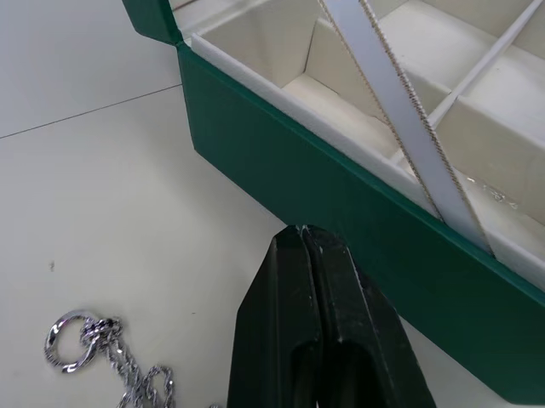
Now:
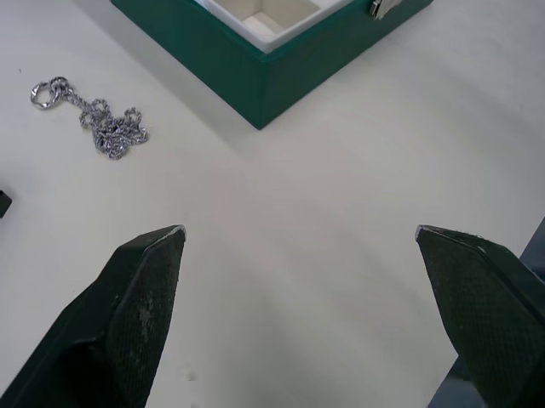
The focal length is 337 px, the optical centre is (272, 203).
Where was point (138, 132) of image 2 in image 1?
out of view
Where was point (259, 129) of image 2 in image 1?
out of view
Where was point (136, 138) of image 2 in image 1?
out of view
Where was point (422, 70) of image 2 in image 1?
out of view
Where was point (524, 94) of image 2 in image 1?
out of view
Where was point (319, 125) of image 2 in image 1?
out of view
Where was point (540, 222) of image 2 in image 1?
out of view
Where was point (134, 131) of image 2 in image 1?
out of view
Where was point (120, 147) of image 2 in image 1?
out of view
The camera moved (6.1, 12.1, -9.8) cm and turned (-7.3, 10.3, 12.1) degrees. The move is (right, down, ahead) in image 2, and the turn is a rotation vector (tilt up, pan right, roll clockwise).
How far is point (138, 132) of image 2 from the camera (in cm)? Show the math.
In image 1: out of view, so can't triangulate
Depth by eye ≈ 21.6 cm
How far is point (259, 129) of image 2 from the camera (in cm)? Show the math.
In image 1: out of view, so can't triangulate
Depth by eye ≈ 22.5 cm
